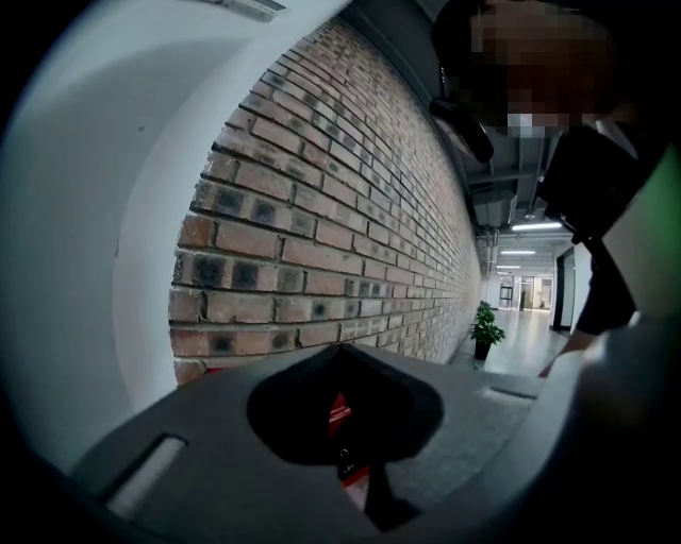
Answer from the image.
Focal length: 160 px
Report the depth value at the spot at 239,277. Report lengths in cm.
25.1
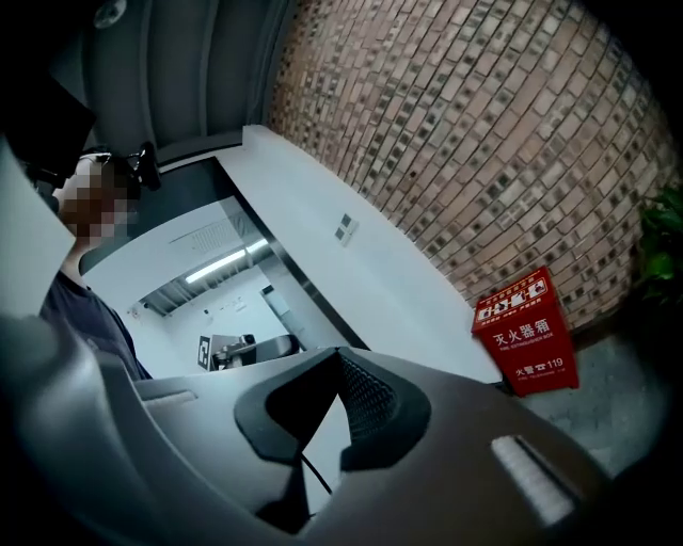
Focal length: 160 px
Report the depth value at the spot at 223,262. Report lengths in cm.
266.9
